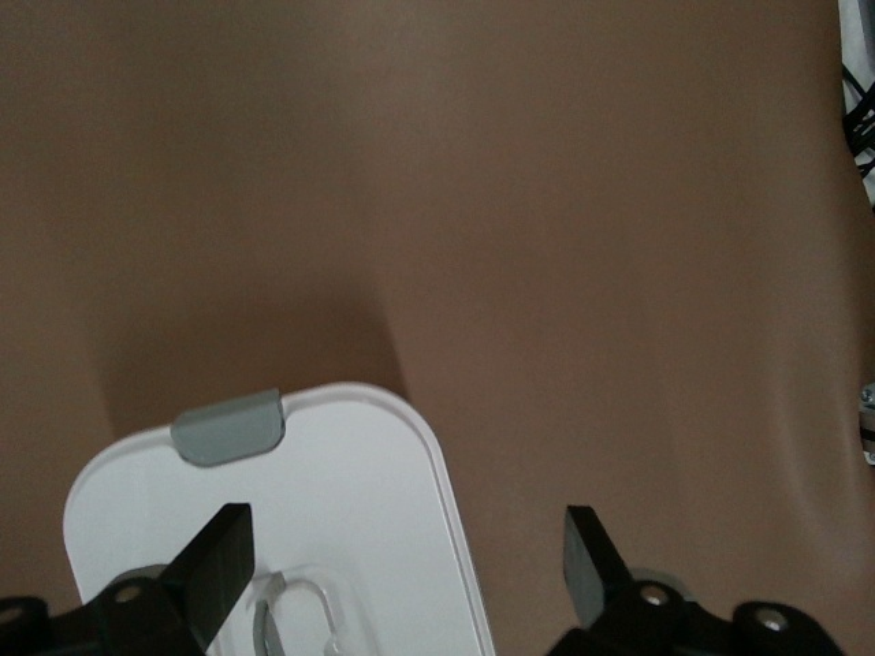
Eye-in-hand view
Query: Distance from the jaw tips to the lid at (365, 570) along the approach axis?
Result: 6.2 inches from the fingertips.
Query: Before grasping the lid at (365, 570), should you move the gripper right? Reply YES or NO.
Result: NO
